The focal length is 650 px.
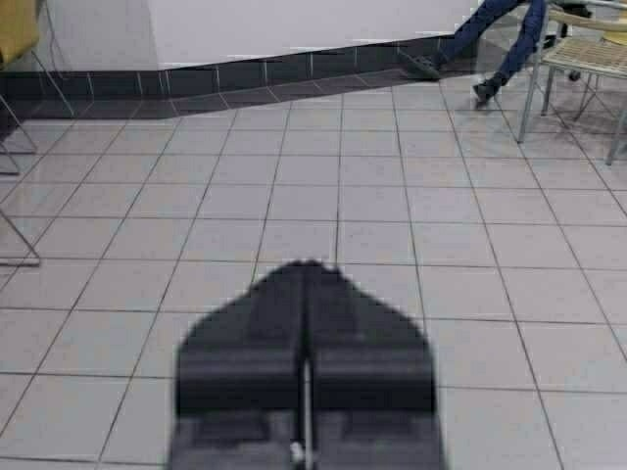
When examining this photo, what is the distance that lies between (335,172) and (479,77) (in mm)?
1276

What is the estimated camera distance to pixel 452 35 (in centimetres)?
352.1

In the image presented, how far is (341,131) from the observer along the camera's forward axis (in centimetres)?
296.5

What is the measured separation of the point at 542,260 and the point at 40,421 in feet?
5.22

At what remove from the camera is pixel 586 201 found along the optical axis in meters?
2.44

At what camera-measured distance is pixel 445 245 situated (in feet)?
7.33

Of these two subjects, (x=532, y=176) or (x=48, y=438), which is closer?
(x=48, y=438)

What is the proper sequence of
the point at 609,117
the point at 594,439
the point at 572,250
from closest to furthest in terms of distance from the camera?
the point at 594,439, the point at 572,250, the point at 609,117

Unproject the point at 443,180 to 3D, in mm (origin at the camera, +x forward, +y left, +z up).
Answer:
(2591, -512, 291)

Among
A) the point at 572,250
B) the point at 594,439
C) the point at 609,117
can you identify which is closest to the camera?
the point at 594,439

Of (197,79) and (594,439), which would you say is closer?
(594,439)

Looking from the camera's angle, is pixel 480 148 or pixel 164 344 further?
pixel 480 148

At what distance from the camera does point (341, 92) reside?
10.915 ft

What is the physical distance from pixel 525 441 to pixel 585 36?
222.4 cm

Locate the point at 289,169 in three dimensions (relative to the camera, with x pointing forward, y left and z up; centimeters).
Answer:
(269.1, 10.5, 34.7)

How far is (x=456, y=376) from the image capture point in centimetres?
174.3

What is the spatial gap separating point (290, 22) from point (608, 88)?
1.65 metres

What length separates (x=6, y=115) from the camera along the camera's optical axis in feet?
10.47

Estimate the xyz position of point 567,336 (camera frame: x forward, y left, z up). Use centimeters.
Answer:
(185.6, -72.3, -23.8)

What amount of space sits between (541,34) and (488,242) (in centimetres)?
99.1

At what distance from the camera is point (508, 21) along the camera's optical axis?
4.06 m

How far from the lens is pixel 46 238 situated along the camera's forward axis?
92.36 inches

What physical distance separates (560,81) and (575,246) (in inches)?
59.63
